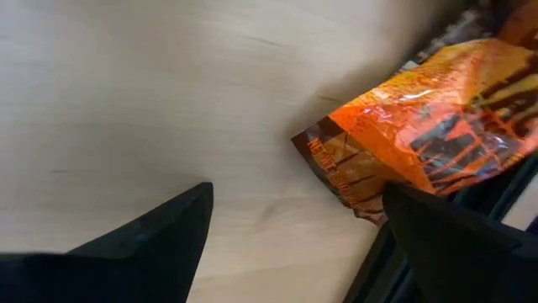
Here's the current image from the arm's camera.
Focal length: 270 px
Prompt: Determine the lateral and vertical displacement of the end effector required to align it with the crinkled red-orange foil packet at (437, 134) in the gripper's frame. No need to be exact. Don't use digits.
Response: five centimetres to the right, three centimetres up

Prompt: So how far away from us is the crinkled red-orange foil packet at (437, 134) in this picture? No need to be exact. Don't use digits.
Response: ten centimetres

